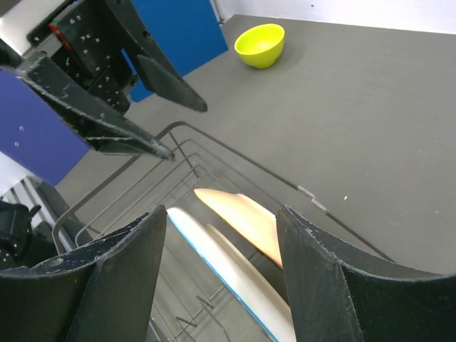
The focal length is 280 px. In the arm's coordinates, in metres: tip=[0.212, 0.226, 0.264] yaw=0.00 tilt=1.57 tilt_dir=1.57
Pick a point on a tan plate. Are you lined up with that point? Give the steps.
Tan plate: at (252, 220)
Where the gripper would land if it went straight down: (289, 318)
Error right in the picture ≈ 0.004 m
Error up in the picture ≈ 0.029 m
Picture right, in the arm's axes = (cos(yaw), sin(yaw)) = (cos(0.00), sin(0.00)) = (1.000, 0.000)
Picture up, in the arm's axes = (-sin(yaw), cos(yaw)) = (0.000, 1.000)
Move = error right * picture right + error up * picture up = 0.004 * (1.000, 0.000) + 0.029 * (0.000, 1.000) = (0.004, 0.029) m
New position = tip + move = (0.212, 0.226) + (0.004, 0.029) = (0.216, 0.255) m
Length of the move = sqrt(0.004^2 + 0.029^2) = 0.029 m
Lined up (within 0.02 m)? 0.029 >= 0.02, so no
